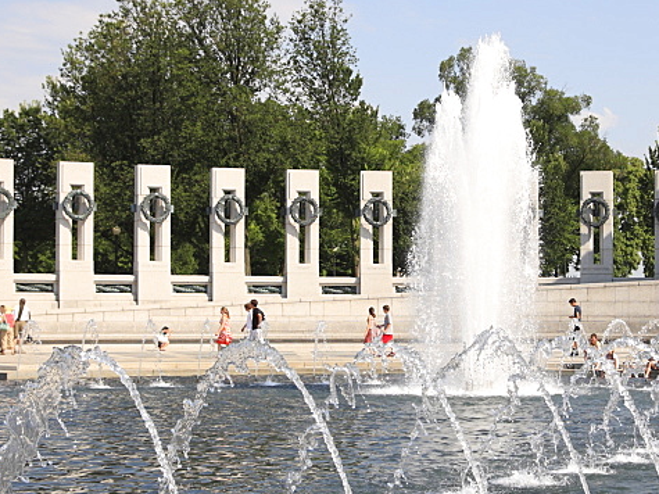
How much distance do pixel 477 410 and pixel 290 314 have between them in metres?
17.3

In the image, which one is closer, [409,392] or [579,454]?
[579,454]

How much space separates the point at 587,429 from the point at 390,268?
19.7 m

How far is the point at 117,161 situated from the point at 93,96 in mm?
3241

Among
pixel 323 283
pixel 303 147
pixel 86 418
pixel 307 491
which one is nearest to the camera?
pixel 307 491

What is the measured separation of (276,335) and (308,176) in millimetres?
6127

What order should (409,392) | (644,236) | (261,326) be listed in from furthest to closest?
(644,236), (261,326), (409,392)

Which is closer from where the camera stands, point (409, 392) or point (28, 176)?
point (409, 392)

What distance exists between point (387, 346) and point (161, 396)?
6.23m

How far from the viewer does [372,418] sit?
55.3 feet

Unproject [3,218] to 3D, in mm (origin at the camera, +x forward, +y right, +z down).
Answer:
(34178, -8438, -736)

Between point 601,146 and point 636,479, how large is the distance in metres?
60.8

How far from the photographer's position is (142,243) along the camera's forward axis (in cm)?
3465

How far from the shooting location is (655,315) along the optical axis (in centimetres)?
3416

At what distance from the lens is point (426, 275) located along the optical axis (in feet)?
79.1

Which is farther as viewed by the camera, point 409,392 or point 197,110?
point 197,110

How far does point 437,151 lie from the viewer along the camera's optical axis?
25957 millimetres

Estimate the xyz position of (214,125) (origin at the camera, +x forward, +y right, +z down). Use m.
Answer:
(51.26, -4.53, -4.81)

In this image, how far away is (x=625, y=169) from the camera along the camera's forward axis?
69590 mm

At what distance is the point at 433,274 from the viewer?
2362 centimetres

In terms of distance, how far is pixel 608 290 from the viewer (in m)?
34.4

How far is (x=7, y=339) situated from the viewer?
90.7 feet

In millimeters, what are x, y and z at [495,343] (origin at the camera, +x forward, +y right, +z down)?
(18264, 2400, 1393)
